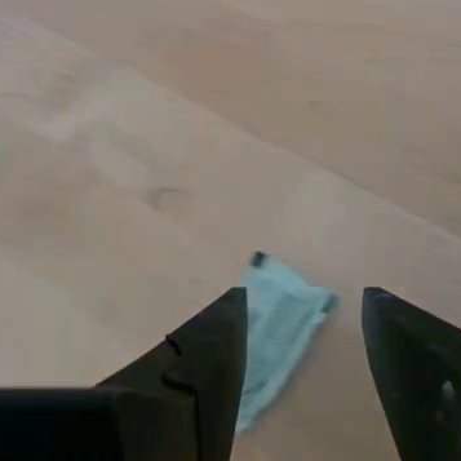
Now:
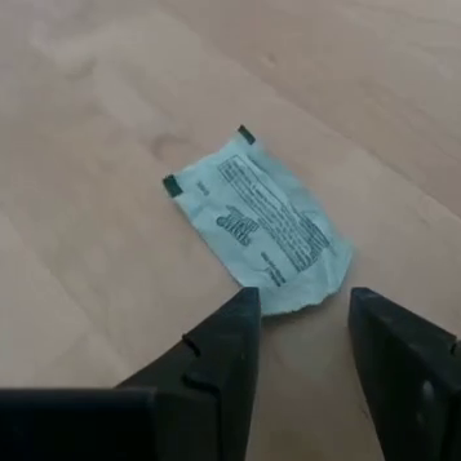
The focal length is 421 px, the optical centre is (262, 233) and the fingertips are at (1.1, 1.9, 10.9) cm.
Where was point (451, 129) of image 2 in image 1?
[390, 132]
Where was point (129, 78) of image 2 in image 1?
[116, 141]
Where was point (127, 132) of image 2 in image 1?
[126, 191]
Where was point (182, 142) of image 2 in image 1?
[174, 191]
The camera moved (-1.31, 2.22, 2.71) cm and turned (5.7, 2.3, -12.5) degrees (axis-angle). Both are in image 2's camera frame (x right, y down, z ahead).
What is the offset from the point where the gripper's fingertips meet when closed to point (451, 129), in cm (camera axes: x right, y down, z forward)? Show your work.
In image 1: (390, 132)
Lens distortion: small
With the camera's turn undone = (390, 132) rotated by (-5.7, -2.3, 12.5) degrees = (384, 203)
Parallax in y = 203 - 129 = 74 px
Pixels from centre = 203 - 233 = -30 px
Depth = (focal length * move down - pixels from centre * move ahead) / parallax = (421 * 2.22 - (-30) * 2.71) / 74 = (934.62 - (-81.3)) / 74 = 1015.92 / 74 = 13.7 cm
Right of the camera = (x - centre x) * depth / focal length = (451 - 262) * 13.7 / 421 = 6.2 cm
Down from the camera = (y - centre y) * depth / focal length = (129 - 233) * 13.7 / 421 = -3.4 cm
From the fingertips = (right, down, depth) - fingertips = (6.2, -3.4, 13.7) - (1.1, 1.9, 10.9) = (5.1, -5.3, 2.8) cm
Is that point where the fingertips would close? no
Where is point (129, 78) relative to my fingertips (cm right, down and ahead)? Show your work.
In image 1: (116, 141)
Lens distortion: small
With the camera's turn undone = (116, 141) rotated by (-5.7, -2.3, 12.5) degrees = (119, 152)
Parallax in y = 152 - 78 = 74 px
Pixels from centre = 152 - 233 = -81 px
Depth = (focal length * move down - pixels from centre * move ahead) / parallax = (421 * 2.22 - (-81) * 2.71) / 74 = (934.62 - (-219.51)) / 74 = 1154.13 / 74 = 15.6 cm
Right of the camera = (x - centre x) * depth / focal length = (129 - 262) * 15.6 / 421 = -4.9 cm
Down from the camera = (y - centre y) * depth / focal length = (78 - 233) * 15.6 / 421 = -5.7 cm
From the fingertips = (right, down, depth) - fingertips = (-4.9, -5.7, 15.6) - (1.1, 1.9, 10.9) = (-6.0, -7.6, 4.7) cm
Is that point where the fingertips would close? no
